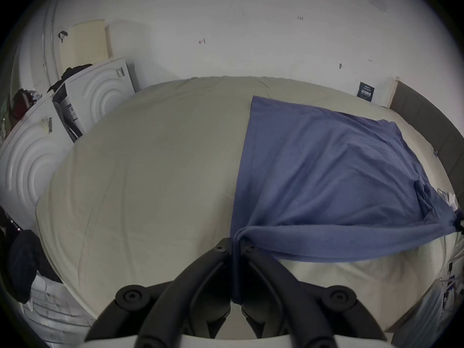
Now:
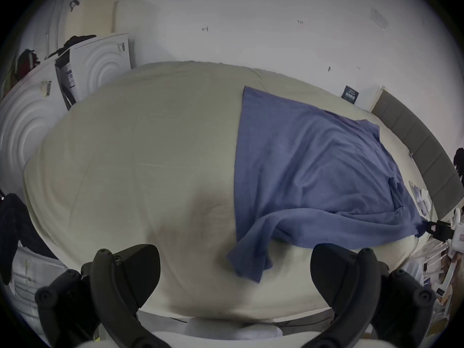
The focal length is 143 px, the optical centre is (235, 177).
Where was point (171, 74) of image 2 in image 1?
[173, 95]
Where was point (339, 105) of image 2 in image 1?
[354, 105]
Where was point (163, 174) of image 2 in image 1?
[151, 222]
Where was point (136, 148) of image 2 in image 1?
[129, 188]
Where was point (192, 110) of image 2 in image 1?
[186, 138]
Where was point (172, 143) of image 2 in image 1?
[162, 183]
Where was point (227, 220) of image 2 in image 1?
hidden
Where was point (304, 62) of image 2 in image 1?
[311, 62]
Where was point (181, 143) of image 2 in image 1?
[171, 183]
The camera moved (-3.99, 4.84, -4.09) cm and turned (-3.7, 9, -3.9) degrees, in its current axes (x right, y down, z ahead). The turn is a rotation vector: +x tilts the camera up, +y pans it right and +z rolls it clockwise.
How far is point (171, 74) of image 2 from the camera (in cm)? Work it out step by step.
Match in image 1: (173, 95)
Lens distortion: too large to triangulate
Depth ≈ 51.3 cm
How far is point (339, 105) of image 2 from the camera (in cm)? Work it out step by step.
Match in image 1: (354, 105)
Lens distortion: too large to triangulate
Depth ≈ 51.3 cm
